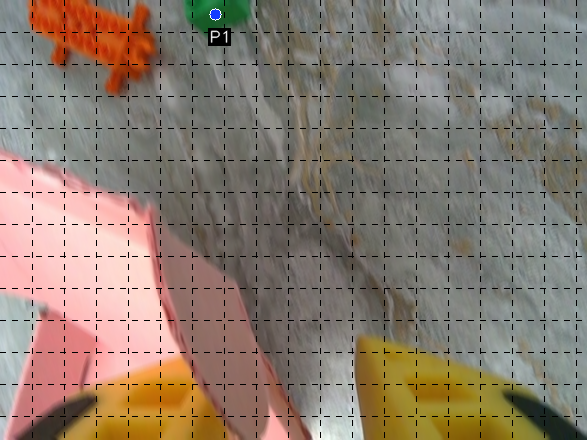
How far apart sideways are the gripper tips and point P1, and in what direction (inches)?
1.8 inches left
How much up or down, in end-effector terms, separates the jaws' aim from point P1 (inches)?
3.6 inches up
